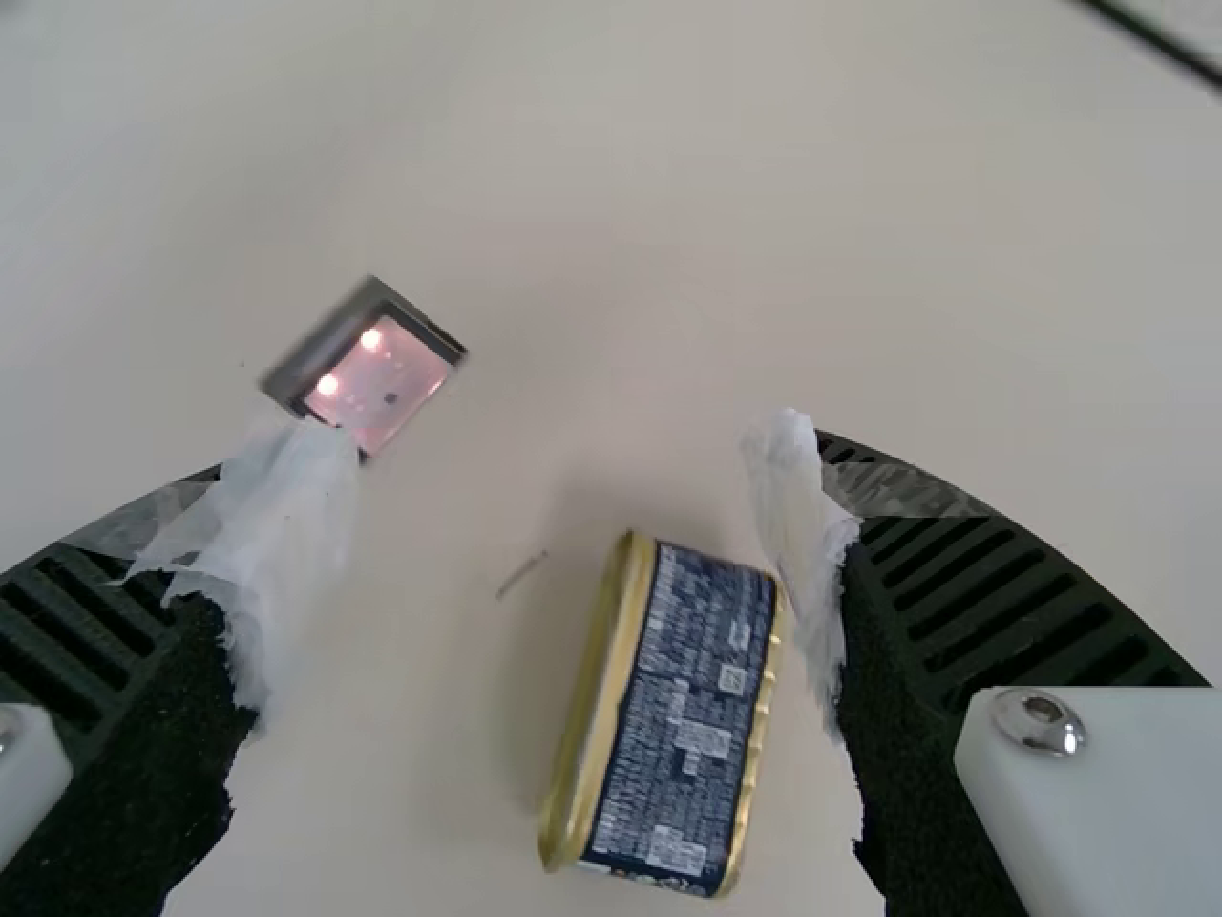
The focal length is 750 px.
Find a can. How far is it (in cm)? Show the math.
Location: (642, 734)
Endpoints: (634, 878), (694, 553)
Size in pixels = √((694 - 634)² + (878 - 553)²) = 330 px
Real size ≈ 8.9 cm
Distance from the camera = focal length · real size / size in pixels = 750 · 8.9 / 330 = 20.2 cm
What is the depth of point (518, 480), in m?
0.28
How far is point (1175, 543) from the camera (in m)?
0.31
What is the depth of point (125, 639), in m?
0.09
